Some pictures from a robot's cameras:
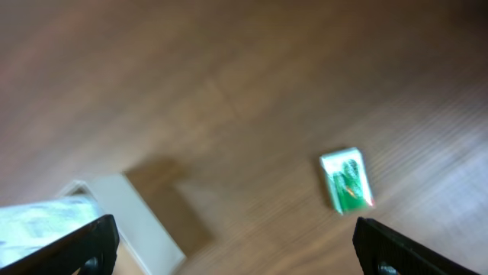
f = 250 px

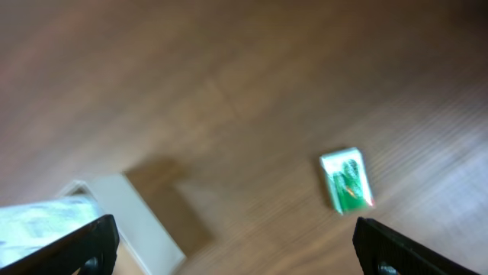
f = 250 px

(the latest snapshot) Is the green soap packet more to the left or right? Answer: Right.
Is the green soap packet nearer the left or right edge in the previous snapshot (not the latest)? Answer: Right.
